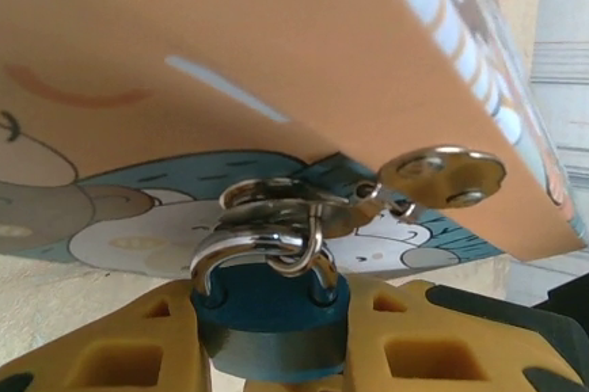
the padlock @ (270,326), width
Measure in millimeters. 24 millimeters.
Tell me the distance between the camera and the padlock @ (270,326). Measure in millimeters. 76 millimeters.
